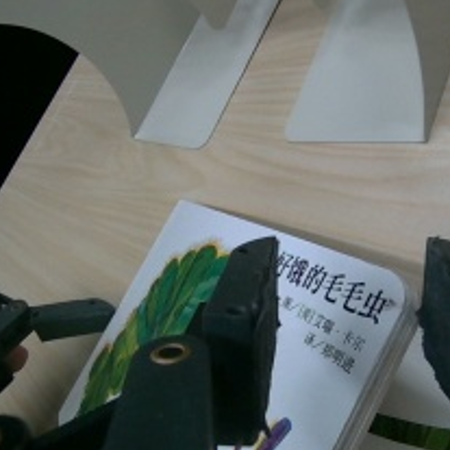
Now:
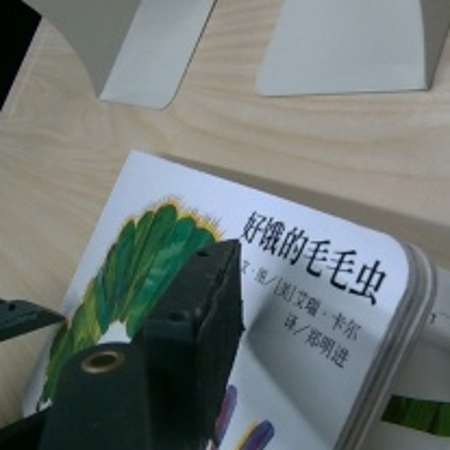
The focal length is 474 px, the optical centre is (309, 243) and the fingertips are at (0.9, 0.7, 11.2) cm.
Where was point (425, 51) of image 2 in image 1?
[423, 113]
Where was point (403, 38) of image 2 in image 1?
[405, 104]
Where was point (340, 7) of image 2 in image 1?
[355, 78]
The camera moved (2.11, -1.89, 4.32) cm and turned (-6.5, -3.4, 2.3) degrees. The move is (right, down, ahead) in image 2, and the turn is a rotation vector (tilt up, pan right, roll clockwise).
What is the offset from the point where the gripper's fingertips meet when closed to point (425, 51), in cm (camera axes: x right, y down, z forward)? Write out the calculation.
Match in image 1: (423, 113)
Lens distortion: small
Corrected for the turn = (423, 113) rotated by (6.5, 3.4, -2.3) degrees = (452, 45)
Disparity in x = 452 - 425 = 27 px
Pixels from centre = 452 - 309 = 143 px
Depth = (focal length × move right - pixels from centre × move ahead) / disparity = (474 × 2.11 - 143 × 4.32) / 27 = (1000.14 - 617.76) / 27 = 382.38 / 27 = 14.2 cm
Right of the camera = (x - centre x) × depth / focal length = (425 - 309) × 14.2 / 474 = 3.5 cm
Down from the camera = (y - centre y) × depth / focal length = (51 - 243) × 14.2 / 474 = -5.8 cm
From the fingertips = (right, down, depth) - fingertips = (3.5, -5.8, 14.2) - (0.9, 0.7, 11.2) = (2.6, -6.5, 3.0) cm
Between the fingers? no
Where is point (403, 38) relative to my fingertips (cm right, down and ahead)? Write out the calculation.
Match in image 1: (405, 104)
Lens distortion: small
Corrected for the turn = (405, 104) rotated by (6.5, 3.4, -2.3) degrees = (432, 36)
Disparity in x = 432 - 403 = 29 px
Pixels from centre = 432 - 309 = 123 px
Depth = (focal length × move right - pixels from centre × move ahead) / disparity = (474 × 2.11 - 123 × 4.32) / 29 = (1000.14 - 531.36) / 29 = 468.78 / 29 = 16.2 cm
Right of the camera = (x - centre x) × depth / focal length = (403 - 309) × 16.2 / 474 = 3.2 cm
Down from the camera = (y - centre y) × depth / focal length = (38 - 243) × 16.2 / 474 = -7.0 cm
From the fingertips = (right, down, depth) - fingertips = (3.2, -7.0, 16.2) - (0.9, 0.7, 11.2) = (2.3, -7.7, 5.0) cm
Between the fingers? no
